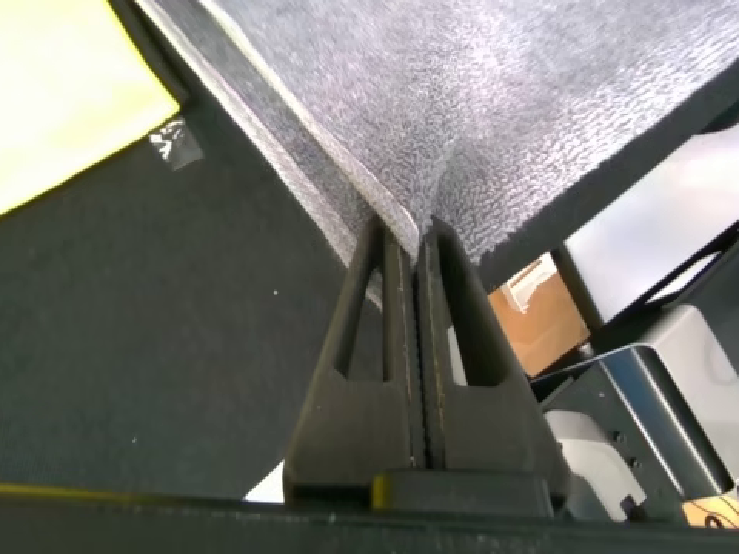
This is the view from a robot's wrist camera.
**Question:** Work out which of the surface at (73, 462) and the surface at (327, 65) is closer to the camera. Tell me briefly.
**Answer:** Should be the surface at (327, 65).

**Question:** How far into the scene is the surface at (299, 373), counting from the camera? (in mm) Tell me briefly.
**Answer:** 290 millimeters, roughly.

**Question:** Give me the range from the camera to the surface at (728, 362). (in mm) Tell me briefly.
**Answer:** I'd say 387 millimeters.

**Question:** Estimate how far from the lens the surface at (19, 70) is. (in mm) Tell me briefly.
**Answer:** 214 millimeters or so.

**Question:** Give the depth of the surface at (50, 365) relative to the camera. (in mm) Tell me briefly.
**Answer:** The surface at (50, 365) sits about 236 millimeters away.

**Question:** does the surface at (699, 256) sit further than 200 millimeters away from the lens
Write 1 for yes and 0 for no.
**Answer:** 1

